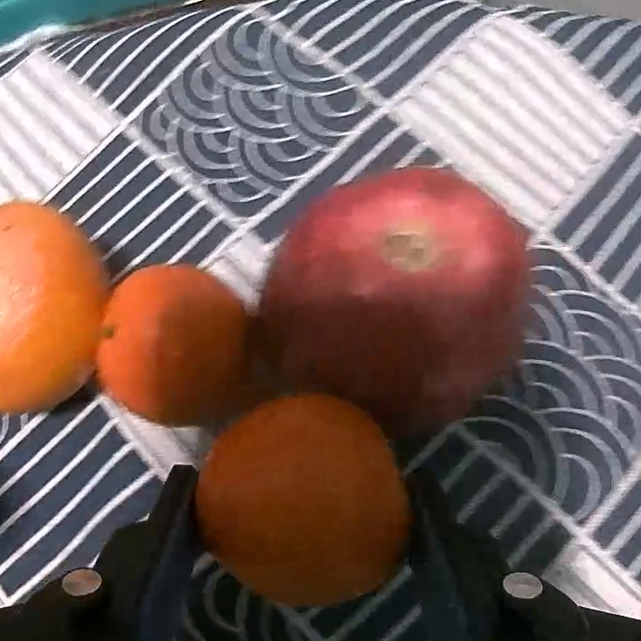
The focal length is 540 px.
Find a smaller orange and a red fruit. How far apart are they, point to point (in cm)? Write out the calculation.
Smaller orange: at (171, 355), depth ≈ 13.2 cm
Red fruit: at (394, 297), depth ≈ 11.3 cm
Offset across the image ≈ 5.4 cm
Depth offset = 13.2 - 11.3 = 1.9 cm
Total distance = √(offset across the image² + depth offset²) = √(5.4² + 1.9²) = 5.7 cm
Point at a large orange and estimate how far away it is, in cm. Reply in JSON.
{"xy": [16, 289], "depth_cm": 12.8}
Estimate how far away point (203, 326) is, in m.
0.133
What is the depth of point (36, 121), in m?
0.198
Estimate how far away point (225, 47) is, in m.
0.193
